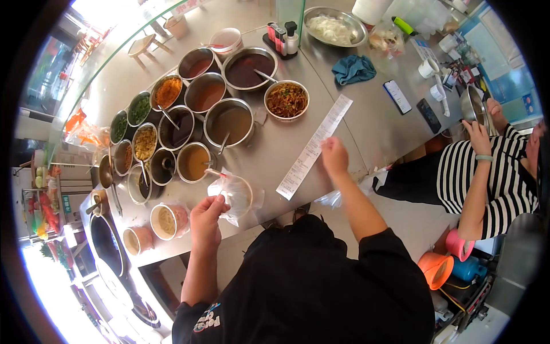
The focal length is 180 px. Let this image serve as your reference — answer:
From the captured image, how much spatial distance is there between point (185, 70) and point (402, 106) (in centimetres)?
90.2

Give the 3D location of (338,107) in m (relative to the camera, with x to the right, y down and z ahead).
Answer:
(0.208, -0.248, 0.581)

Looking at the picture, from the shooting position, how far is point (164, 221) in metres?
0.53

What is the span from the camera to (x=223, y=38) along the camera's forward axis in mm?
494

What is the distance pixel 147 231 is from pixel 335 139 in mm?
803

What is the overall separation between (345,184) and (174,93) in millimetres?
698

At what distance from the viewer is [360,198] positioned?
15.66 inches

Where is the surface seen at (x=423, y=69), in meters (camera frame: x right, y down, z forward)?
(0.731, -0.547, 0.550)

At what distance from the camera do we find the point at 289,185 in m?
0.57

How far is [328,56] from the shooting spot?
0.67 metres

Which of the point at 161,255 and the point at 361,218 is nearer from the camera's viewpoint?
the point at 361,218

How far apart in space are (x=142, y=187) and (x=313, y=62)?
0.92m

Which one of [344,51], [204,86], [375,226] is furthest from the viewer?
[344,51]

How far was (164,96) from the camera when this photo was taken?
540mm

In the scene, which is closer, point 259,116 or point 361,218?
point 361,218

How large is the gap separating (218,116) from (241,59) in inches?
10.96

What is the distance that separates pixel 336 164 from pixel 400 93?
0.49 meters

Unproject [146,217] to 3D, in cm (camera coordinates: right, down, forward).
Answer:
(-57.9, 17.7, 58.9)

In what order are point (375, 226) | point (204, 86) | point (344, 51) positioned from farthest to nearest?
point (344, 51) → point (204, 86) → point (375, 226)

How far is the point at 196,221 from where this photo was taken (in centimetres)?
31.7

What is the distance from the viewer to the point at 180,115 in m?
0.57

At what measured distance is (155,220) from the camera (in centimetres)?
51.3
